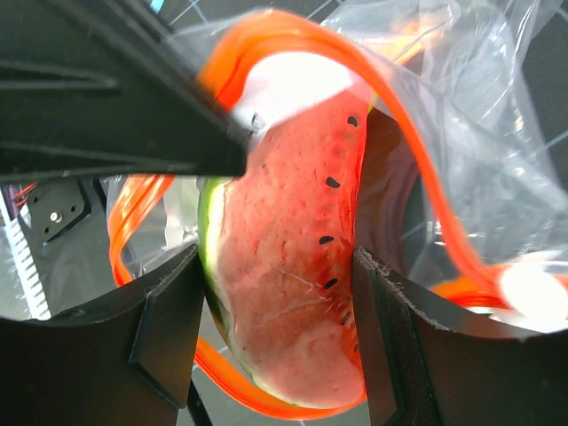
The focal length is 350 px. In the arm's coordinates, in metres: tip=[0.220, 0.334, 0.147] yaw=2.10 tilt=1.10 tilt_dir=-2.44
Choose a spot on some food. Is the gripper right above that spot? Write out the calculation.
Food: pixel (277, 225)
Going straight down, the gripper lands at: (278, 254)
Gap right in the picture ≈ 0.013 m
Gap up in the picture ≈ 0.005 m
Picture right, in the arm's axes = (cos(yaw), sin(yaw)) = (cos(2.10), sin(2.10)) = (-0.505, 0.863)
Picture up, in the arm's axes = (-sin(yaw), cos(yaw)) = (-0.863, -0.505)
Move = gap right * picture right + gap up * picture up = 0.013 * (-0.505, 0.863) + 0.005 * (-0.863, -0.505) = (-0.011, 0.009) m
Target = tip + move = (0.220, 0.334) + (-0.011, 0.009) = (0.209, 0.343) m
Length of the move = sqrt((-0.011)^2 + 0.009^2) = 0.014 m
Lined up (within 0.02 m)? 0.014 < 0.02, so yes
